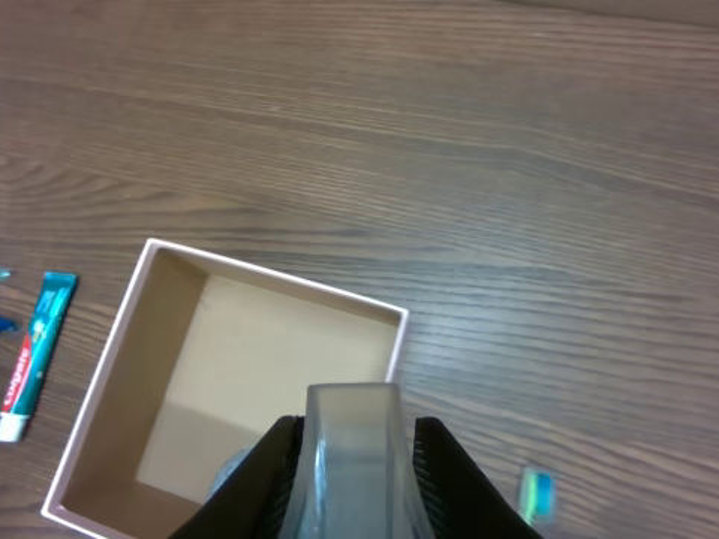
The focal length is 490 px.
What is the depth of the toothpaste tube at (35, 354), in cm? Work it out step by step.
True span ≈ 14.7 cm
Edge pixels: (7, 440), (62, 272)
Apparent span = √((62 - 7)² + (440 - 272)²) = 177 px
Depth = focal length · true span / apparent span = 490 · 14.7 / 177 = 40.7 cm
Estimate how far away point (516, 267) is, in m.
0.405
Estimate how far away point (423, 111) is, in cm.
44.8
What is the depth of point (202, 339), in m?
0.418
